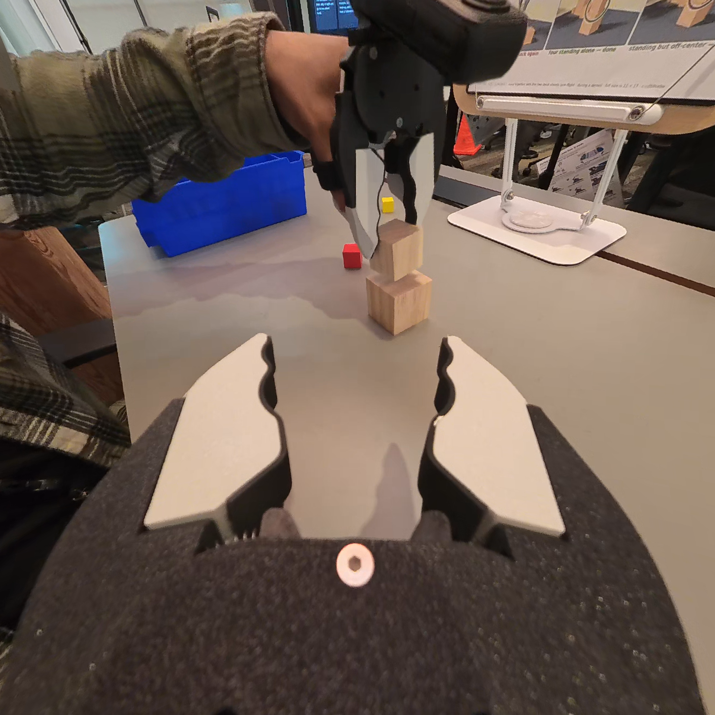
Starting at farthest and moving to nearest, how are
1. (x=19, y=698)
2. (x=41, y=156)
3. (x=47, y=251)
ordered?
1. (x=47, y=251)
2. (x=41, y=156)
3. (x=19, y=698)

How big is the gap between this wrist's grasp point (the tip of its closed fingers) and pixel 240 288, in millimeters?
339

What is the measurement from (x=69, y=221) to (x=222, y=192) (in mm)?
232

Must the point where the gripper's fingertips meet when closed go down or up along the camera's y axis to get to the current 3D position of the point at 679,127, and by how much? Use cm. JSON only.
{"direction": "up", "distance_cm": 21.4}

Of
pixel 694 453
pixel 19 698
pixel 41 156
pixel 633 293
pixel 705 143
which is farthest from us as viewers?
pixel 705 143

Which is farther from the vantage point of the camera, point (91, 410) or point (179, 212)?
point (179, 212)

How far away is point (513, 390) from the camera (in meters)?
0.094

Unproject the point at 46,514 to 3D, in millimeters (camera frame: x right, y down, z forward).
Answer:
(-248, 126, 240)

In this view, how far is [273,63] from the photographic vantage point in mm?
225

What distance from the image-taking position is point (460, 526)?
6.8 centimetres

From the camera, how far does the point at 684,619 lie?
6.30 inches

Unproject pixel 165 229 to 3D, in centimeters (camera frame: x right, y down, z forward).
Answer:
(-30.2, -20.2, 47.3)

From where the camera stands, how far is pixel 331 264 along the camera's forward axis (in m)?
0.450

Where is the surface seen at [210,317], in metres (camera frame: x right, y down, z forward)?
(-0.188, -0.051, 0.382)

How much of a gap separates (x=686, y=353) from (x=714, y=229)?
96.4 centimetres

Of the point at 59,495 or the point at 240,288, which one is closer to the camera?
the point at 59,495

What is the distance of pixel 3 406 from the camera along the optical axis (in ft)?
0.804

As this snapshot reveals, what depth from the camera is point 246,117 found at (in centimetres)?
24.5

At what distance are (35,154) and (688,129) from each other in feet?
1.932

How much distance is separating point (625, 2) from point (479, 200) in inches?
11.24

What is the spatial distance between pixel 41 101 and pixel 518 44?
342mm

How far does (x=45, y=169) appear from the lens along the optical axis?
0.258 metres

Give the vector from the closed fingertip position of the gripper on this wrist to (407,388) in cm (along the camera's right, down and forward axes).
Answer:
(4.6, 3.8, 13.7)

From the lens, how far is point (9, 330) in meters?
0.284

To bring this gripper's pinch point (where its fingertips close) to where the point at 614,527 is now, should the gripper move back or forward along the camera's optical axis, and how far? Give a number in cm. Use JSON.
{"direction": "back", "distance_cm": 8.5}

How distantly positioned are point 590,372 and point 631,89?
0.294m

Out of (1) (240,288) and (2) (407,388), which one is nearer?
(2) (407,388)
